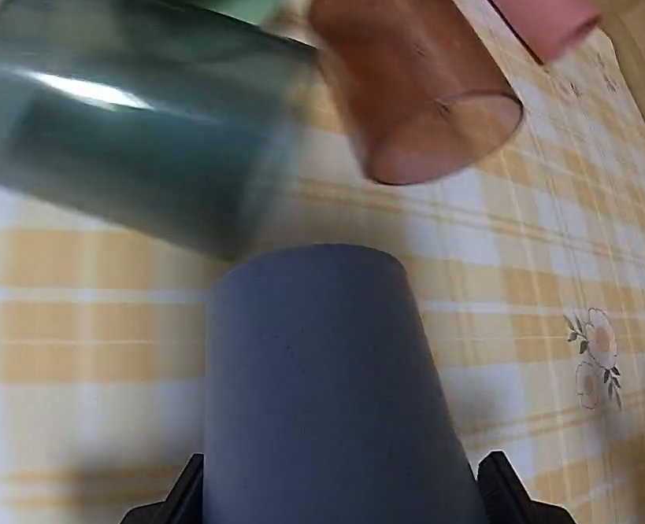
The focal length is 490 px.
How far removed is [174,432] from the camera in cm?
13.5

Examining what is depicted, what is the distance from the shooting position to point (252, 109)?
11.0 centimetres

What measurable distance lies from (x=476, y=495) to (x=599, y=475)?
0.640ft

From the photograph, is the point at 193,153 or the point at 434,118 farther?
the point at 434,118

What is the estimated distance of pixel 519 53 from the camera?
346 millimetres

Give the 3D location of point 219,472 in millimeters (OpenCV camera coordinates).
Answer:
(-21, 41, 88)

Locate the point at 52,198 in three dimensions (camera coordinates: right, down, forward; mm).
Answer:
(-79, -21, 127)

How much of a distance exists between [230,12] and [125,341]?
0.143 meters

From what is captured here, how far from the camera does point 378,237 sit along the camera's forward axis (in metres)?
0.200

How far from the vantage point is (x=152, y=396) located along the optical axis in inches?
5.36

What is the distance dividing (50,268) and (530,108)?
31.3 centimetres

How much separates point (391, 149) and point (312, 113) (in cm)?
4.5

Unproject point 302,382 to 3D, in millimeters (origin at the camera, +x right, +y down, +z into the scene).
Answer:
(-4, 22, 85)

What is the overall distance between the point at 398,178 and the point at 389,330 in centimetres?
12.7

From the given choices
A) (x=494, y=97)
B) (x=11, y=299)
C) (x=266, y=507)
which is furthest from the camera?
(x=494, y=97)

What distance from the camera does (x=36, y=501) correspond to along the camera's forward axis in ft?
0.353

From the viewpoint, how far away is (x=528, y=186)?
27.2cm

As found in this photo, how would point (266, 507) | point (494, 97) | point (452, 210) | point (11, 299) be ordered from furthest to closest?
point (452, 210) → point (494, 97) → point (11, 299) → point (266, 507)

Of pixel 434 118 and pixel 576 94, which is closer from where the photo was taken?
pixel 434 118

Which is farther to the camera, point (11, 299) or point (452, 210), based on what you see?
point (452, 210)

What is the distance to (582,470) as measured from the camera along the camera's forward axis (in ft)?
0.700

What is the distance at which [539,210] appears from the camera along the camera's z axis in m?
0.270

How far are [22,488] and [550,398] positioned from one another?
23.0cm
